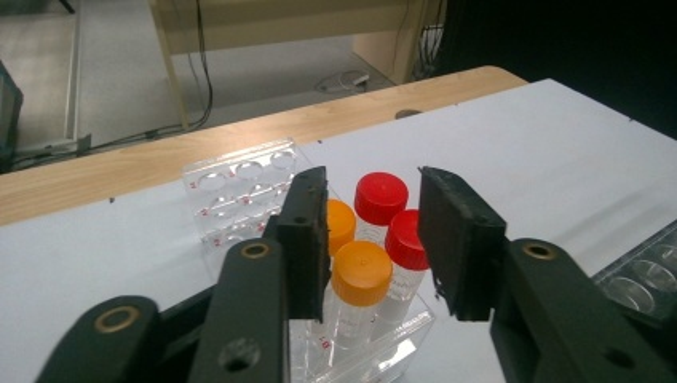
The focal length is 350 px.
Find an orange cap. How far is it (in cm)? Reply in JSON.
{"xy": [363, 265], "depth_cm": 11.7}
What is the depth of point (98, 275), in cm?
24.0
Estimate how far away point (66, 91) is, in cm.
172.7
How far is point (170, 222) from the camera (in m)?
0.279
